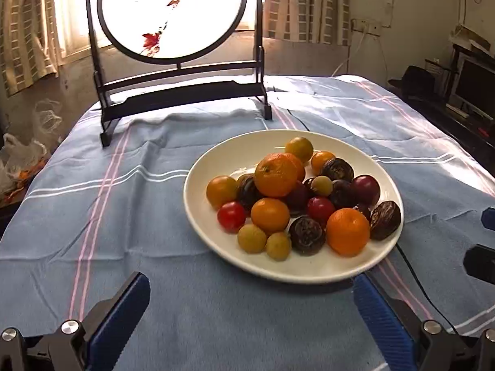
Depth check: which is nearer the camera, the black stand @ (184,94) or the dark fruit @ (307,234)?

The dark fruit

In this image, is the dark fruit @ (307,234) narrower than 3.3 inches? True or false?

True

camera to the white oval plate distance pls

13.6 inches

